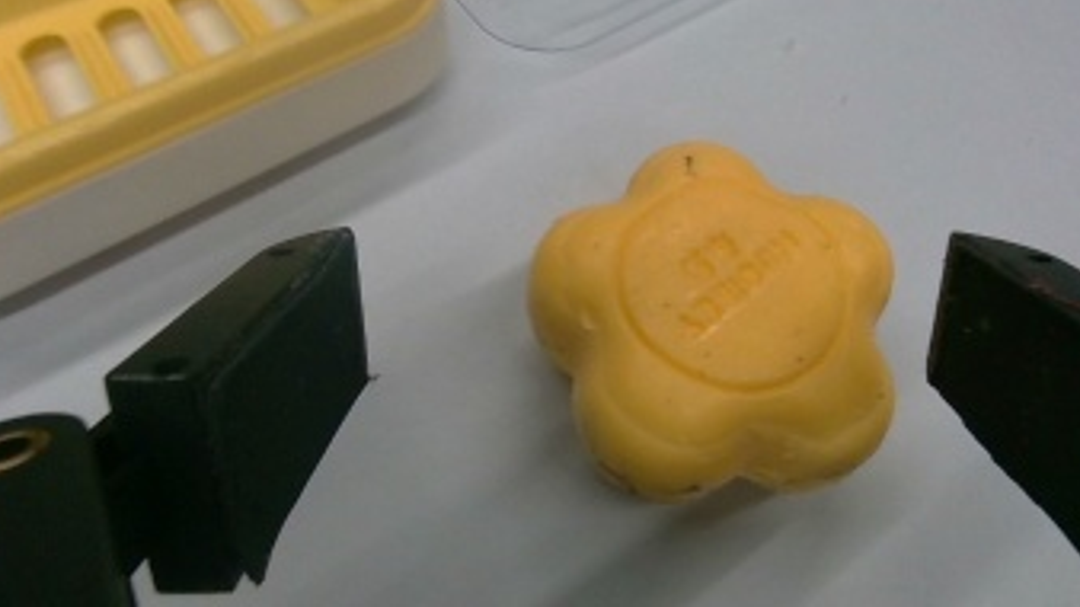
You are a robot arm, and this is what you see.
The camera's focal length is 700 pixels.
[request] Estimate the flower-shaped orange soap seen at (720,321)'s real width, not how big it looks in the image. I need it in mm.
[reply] about 57mm
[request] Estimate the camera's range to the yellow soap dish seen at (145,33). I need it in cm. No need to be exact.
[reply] about 17cm
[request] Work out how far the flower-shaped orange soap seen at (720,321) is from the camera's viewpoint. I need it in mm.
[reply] about 108mm
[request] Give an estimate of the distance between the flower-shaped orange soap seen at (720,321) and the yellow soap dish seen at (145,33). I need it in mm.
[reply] about 158mm
